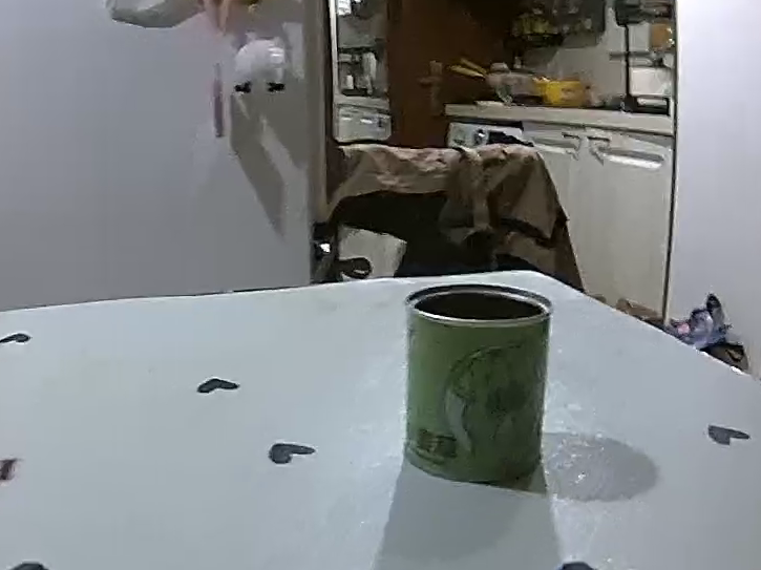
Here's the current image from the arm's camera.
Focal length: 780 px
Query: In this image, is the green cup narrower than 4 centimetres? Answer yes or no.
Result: No.
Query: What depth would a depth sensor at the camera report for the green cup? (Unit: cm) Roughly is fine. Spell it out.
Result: Thirty-six centimetres.
